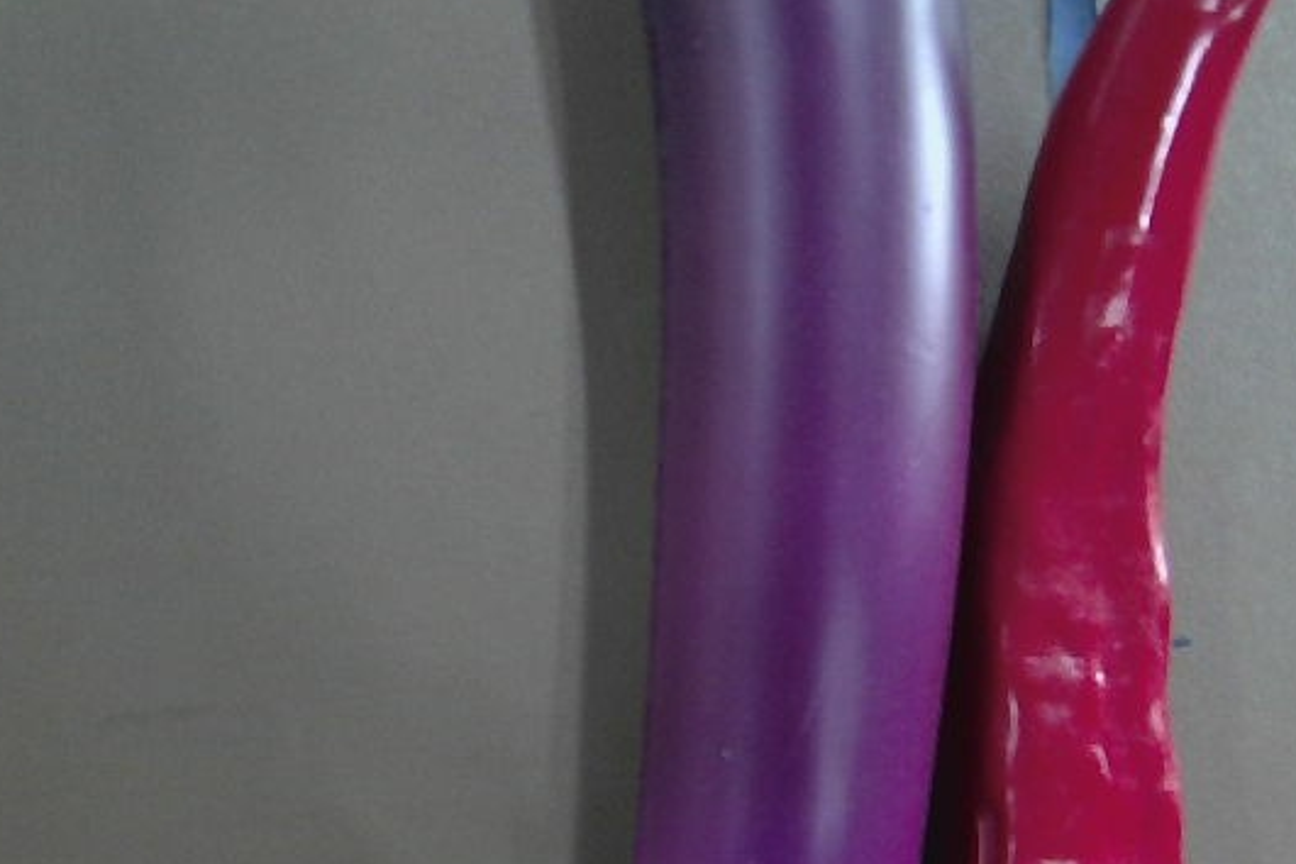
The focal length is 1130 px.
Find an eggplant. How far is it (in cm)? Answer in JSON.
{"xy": [799, 584], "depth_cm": 13.9}
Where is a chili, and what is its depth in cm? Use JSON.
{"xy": [1077, 711], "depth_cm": 14.7}
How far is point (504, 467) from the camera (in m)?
0.172
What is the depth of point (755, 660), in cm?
14.1
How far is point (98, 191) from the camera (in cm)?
16.9
